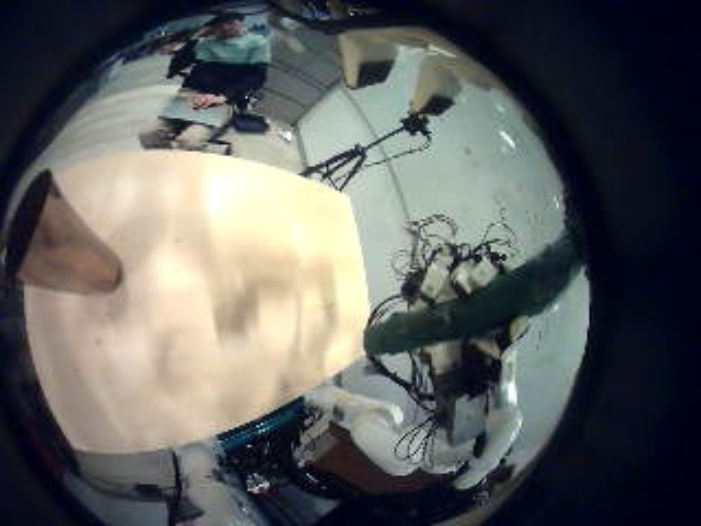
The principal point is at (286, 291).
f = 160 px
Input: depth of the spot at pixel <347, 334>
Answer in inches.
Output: I'd estimate 24.5 in.
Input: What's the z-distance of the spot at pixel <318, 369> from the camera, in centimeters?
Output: 51.8 cm from the camera.
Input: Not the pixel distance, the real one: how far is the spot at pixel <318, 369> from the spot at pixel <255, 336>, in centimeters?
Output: They're about 26.4 cm apart.
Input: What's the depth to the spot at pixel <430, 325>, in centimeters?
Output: Roughly 11.1 cm from the viewpoint.
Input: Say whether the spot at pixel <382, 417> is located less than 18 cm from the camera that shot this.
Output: nope
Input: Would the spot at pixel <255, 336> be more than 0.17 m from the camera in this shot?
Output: yep
